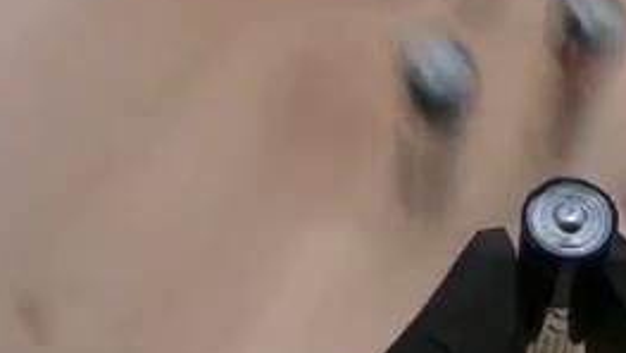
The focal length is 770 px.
Is the spot at pixel <553, 5> or is the spot at pixel <562, 270> the farther one from the camera? Answer in a sentence.
Answer:
Seen from the camera, of the spot at pixel <553, 5> and the spot at pixel <562, 270> the further one is the spot at pixel <553, 5>.
So which is further, the spot at pixel <434, 10> or the spot at pixel <572, 101>? Answer in a sentence.
Answer:
In terms of distance to the camera, between the spot at pixel <434, 10> and the spot at pixel <572, 101> the larger belongs to the spot at pixel <434, 10>.
What's the camera's distance to the spot at pixel <472, 39>? Answer in a sentence.
Answer:
Measured from the camera, the spot at pixel <472, 39> is 218 millimeters away.
From the camera's point of view, is the spot at pixel <260, 182> more than 400 millimeters away? Yes or no?
Answer:
No.
